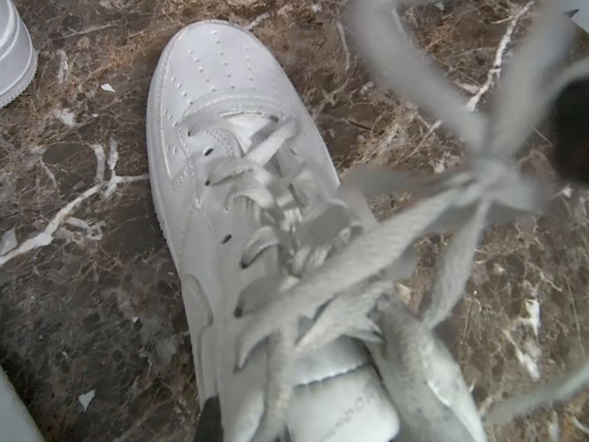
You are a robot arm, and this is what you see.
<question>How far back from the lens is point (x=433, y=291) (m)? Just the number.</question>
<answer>0.097</answer>
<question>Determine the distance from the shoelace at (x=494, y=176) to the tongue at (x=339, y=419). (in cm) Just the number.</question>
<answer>6.5</answer>
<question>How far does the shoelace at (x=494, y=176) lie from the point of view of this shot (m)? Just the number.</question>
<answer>0.079</answer>
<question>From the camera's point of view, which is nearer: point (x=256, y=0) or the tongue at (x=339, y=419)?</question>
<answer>tongue at (x=339, y=419)</answer>
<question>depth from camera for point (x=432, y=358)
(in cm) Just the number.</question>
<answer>9.2</answer>
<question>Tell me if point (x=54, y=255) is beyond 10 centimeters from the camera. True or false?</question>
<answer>true</answer>
